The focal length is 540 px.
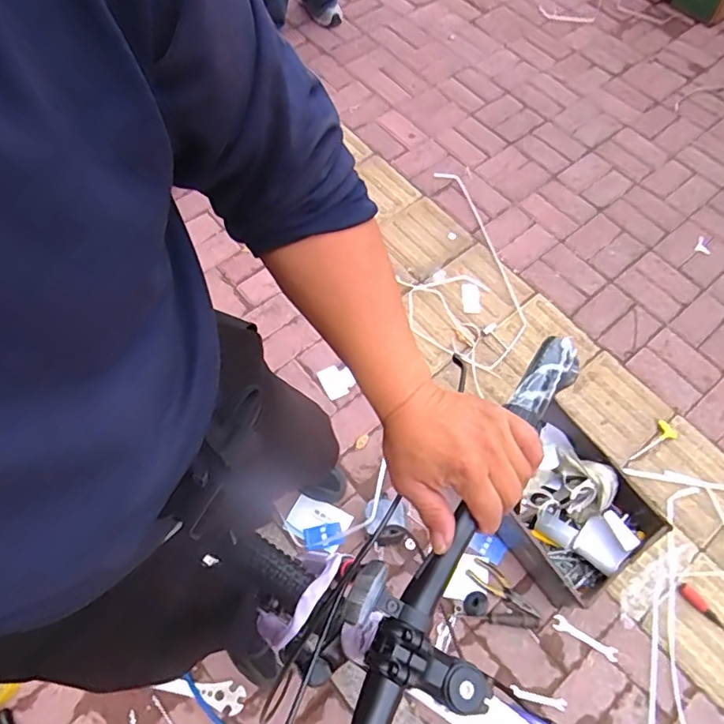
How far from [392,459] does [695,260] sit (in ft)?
5.36

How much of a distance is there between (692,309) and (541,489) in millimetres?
827

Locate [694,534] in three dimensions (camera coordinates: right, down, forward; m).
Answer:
(0.809, 0.419, 1.324)

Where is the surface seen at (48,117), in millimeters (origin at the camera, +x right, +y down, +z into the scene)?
(-116, -90, 201)

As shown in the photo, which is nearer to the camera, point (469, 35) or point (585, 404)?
point (585, 404)

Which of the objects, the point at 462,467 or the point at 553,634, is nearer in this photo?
the point at 462,467

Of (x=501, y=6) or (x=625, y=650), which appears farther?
(x=501, y=6)

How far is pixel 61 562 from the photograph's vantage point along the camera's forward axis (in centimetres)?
28.4

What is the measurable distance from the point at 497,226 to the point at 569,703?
1.31 m

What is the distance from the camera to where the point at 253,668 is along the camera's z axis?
1136 millimetres

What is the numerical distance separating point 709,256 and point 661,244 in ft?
0.50

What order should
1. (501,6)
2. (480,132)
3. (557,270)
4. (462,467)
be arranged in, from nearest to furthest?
(462,467) < (557,270) < (480,132) < (501,6)

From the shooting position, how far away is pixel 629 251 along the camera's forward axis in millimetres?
1682

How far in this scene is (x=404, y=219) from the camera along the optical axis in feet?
5.65

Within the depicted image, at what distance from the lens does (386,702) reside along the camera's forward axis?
0.40m

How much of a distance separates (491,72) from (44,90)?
7.865 ft

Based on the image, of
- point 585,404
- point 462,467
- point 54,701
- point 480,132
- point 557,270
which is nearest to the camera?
point 462,467

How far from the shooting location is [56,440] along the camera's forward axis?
0.25 m

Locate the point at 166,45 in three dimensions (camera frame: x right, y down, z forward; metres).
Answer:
(-0.084, -0.136, 0.234)

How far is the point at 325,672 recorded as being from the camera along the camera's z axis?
2.046 ft

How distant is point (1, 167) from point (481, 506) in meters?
0.37

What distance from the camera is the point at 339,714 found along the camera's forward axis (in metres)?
1.15

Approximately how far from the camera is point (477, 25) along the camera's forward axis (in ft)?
7.69
